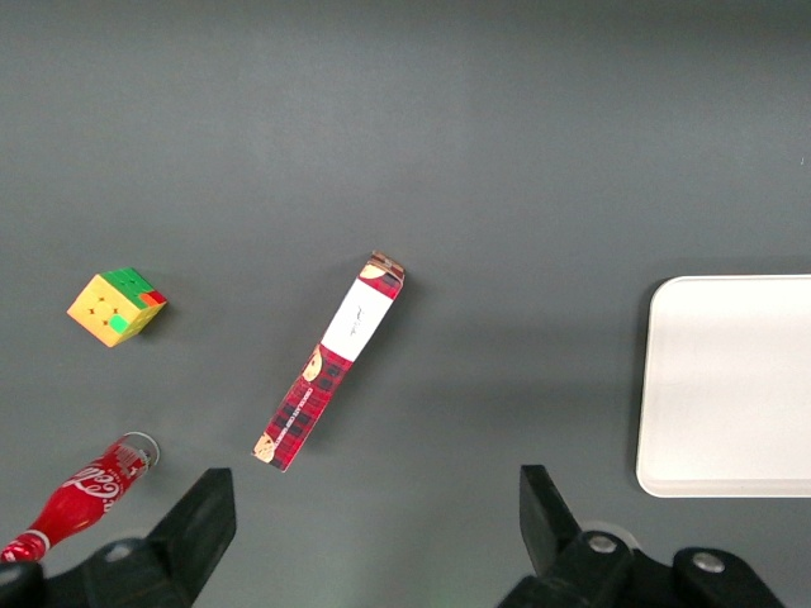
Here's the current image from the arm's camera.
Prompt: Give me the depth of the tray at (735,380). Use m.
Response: Roughly 0.557 meters.

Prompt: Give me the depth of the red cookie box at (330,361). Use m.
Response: Roughly 0.468 meters.

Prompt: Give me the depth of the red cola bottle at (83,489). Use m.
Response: Roughly 0.467 meters.

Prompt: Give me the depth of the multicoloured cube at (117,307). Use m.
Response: Roughly 0.494 meters.

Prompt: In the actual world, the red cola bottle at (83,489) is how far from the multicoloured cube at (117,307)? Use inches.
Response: Roughly 7.0 inches.

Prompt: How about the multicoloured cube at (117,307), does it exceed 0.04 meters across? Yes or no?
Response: Yes.

